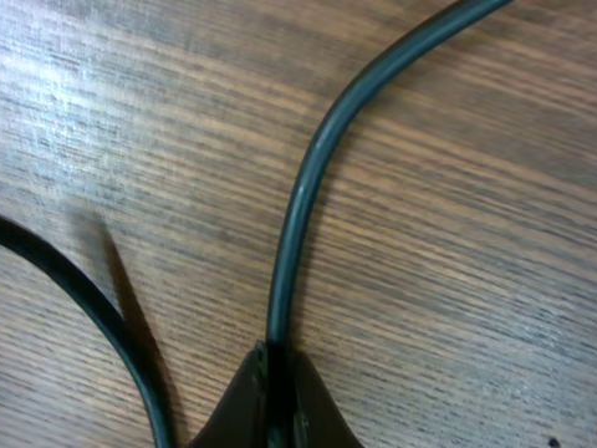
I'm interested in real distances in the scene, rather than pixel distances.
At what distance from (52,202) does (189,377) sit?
5.5 cm

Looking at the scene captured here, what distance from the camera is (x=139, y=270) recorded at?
9.6cm

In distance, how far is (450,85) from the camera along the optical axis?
91 millimetres

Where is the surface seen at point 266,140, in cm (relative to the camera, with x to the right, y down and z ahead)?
(-0.7, -1.9, 9.3)

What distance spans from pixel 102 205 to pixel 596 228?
0.115 m

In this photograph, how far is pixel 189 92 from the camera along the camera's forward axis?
0.302ft

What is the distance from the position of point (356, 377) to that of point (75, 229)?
0.077m

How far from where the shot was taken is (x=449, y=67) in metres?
0.091

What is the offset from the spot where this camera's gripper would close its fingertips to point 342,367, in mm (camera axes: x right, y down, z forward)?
(15, 0, 3)

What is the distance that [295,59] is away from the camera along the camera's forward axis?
0.298 ft

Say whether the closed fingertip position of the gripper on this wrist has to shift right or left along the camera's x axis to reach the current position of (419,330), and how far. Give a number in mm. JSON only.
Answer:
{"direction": "right", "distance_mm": 33}

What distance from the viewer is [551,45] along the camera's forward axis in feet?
0.295

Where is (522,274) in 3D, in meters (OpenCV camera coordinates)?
(0.052, 0.012, 0.095)

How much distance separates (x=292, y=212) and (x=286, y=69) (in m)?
0.032

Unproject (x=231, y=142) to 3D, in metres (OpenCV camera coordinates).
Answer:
(-0.016, -0.019, 0.093)

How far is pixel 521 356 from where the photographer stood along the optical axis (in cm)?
9.7

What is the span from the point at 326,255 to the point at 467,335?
38 millimetres

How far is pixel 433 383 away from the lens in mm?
98

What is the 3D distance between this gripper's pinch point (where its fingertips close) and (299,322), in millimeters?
12

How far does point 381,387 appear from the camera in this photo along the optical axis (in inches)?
3.88
